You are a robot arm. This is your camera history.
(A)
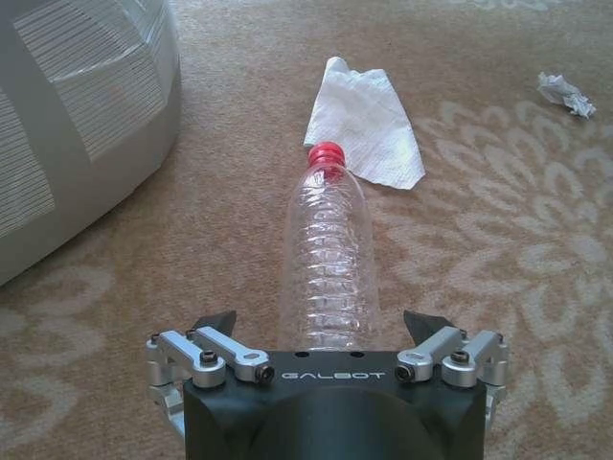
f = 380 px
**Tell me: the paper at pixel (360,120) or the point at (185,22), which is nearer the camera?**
paper at pixel (360,120)

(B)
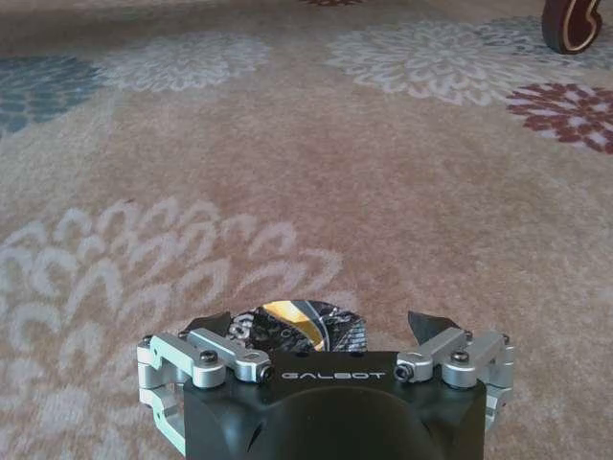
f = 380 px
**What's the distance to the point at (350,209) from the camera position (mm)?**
384

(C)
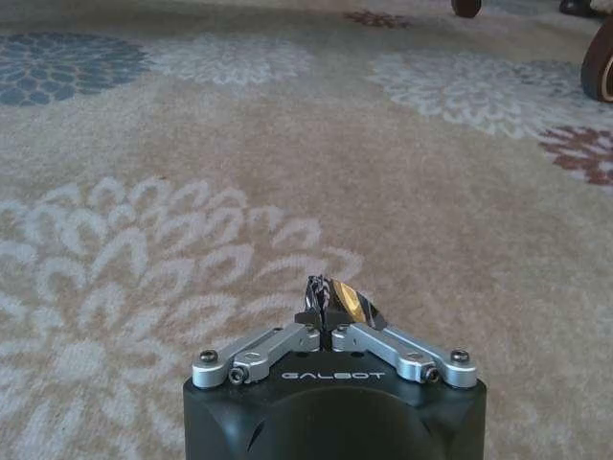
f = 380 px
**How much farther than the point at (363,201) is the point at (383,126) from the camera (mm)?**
145

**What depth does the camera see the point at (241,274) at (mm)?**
319

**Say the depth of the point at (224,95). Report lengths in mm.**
598

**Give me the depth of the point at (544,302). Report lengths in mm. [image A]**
285

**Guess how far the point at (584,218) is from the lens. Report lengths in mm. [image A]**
342

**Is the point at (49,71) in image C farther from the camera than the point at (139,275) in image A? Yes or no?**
Yes.

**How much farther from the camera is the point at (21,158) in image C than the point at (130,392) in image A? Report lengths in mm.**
191

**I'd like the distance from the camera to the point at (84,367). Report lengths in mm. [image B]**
265

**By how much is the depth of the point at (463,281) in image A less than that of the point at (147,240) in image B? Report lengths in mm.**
64

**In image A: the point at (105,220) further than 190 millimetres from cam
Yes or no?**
Yes.

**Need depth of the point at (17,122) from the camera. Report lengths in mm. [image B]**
543

